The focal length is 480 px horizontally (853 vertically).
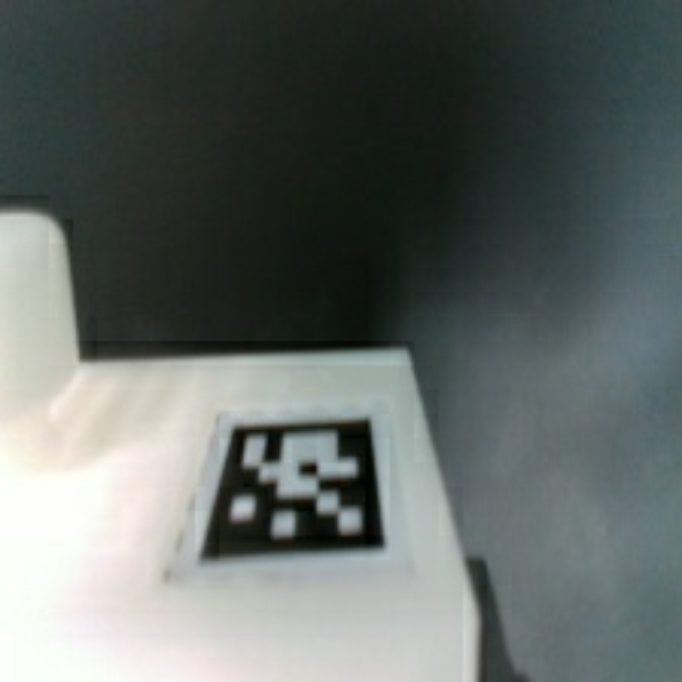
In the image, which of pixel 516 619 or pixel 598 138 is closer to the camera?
pixel 598 138

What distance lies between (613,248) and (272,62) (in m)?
0.075

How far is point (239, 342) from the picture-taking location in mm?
106

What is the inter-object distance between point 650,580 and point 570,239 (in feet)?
0.178

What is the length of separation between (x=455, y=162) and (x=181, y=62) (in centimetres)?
5.6

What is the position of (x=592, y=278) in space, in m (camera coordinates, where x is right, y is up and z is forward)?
(0.053, 0.007, 0.104)

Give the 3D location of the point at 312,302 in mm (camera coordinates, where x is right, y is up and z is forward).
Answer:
(-7, 4, 105)

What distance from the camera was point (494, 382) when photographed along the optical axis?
0.355 feet

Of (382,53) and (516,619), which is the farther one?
(516,619)

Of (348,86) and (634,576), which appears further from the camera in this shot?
(634,576)

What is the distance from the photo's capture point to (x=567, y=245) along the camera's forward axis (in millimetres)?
103

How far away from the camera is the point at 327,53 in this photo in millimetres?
96

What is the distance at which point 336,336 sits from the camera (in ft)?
0.348

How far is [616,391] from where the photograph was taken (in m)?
0.109

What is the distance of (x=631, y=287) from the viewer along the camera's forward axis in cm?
10.5

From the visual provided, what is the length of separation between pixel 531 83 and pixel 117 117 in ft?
0.274

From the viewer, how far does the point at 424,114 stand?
9.8 centimetres

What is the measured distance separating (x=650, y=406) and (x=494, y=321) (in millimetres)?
38

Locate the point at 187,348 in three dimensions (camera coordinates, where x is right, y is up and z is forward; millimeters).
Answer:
(-35, -2, 106)

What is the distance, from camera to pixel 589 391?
10.9 cm
